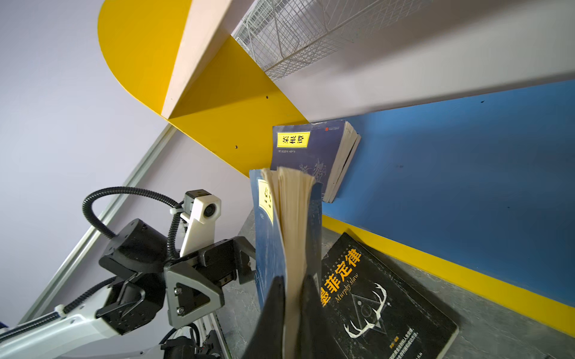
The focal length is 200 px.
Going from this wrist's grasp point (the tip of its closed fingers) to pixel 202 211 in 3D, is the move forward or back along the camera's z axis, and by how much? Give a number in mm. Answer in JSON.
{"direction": "forward", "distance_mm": 177}

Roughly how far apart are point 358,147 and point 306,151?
0.10 metres

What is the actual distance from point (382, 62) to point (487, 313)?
0.47 meters

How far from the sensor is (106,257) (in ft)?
0.91

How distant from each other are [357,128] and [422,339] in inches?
12.37

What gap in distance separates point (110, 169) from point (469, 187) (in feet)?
2.66

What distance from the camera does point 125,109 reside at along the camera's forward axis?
594mm

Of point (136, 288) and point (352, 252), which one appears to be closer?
point (136, 288)

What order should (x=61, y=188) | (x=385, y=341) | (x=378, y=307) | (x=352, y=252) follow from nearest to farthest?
(x=385, y=341) → (x=378, y=307) → (x=352, y=252) → (x=61, y=188)

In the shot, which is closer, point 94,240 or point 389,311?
point 389,311

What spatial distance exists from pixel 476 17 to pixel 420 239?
36.2cm

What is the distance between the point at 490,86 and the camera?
15.65 inches

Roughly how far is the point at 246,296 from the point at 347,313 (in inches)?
13.49

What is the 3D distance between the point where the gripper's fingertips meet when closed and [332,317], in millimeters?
319

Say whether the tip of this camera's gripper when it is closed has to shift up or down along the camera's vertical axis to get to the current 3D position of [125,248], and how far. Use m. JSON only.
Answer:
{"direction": "down", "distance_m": 0.046}

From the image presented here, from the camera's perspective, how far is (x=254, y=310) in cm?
52.9

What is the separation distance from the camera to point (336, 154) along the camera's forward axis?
0.33 meters

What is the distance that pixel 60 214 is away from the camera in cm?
54.4

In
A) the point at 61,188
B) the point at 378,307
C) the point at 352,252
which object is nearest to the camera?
the point at 378,307

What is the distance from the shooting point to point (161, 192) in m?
0.67

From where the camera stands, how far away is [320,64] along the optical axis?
59.0 cm

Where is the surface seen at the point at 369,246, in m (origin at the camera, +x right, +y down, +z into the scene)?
(0.157, 0.138, 0.401)

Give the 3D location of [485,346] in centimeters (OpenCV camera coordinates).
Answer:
(23.5, 19.6, 24.2)

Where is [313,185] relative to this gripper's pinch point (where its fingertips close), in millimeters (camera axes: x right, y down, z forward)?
(13, -44, 15)

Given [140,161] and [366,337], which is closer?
[366,337]

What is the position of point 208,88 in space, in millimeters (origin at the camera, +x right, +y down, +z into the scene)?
(-155, -150, 381)

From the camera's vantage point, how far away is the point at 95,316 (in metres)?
0.29
